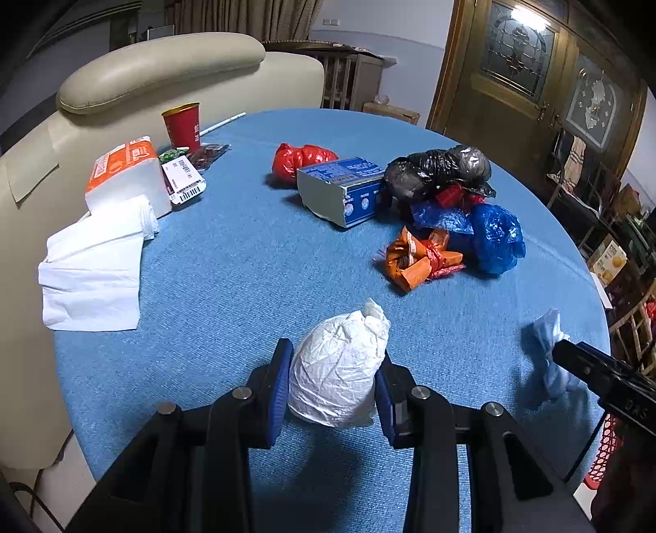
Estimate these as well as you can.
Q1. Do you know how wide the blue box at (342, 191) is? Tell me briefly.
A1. 0.081 metres wide.

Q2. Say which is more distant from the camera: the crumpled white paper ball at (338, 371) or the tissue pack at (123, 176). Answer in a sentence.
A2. The tissue pack is further away.

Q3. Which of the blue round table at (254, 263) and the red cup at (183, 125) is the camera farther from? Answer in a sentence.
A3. The farther one is the red cup.

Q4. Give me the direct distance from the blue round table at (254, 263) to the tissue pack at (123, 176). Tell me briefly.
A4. Around 0.162 metres.

